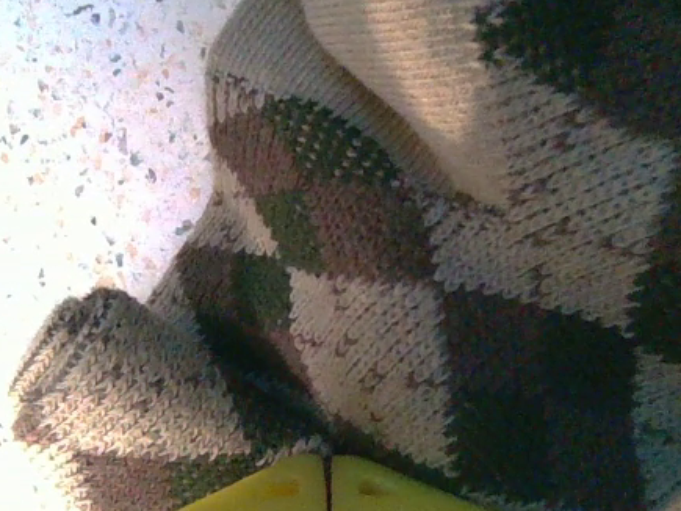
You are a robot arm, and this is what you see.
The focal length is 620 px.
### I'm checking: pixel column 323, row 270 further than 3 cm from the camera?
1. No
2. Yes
2.

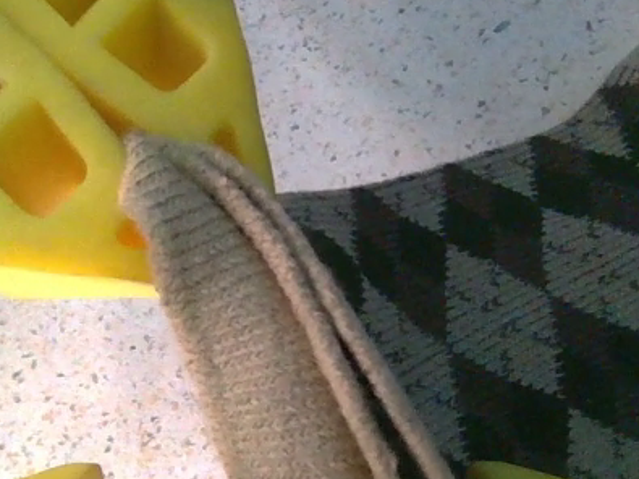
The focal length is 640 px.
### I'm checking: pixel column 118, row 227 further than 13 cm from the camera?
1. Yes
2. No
2.

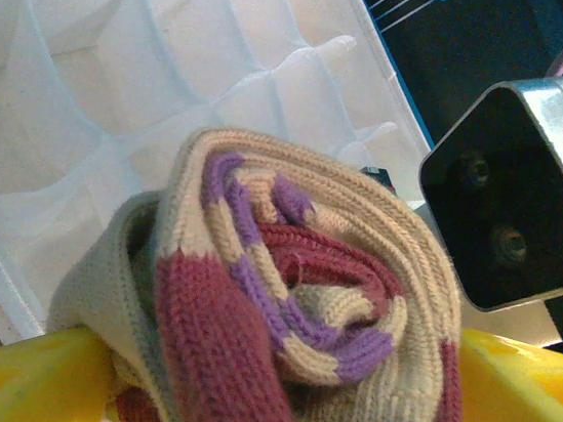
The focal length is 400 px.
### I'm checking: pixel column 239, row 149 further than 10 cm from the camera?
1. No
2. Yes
1.

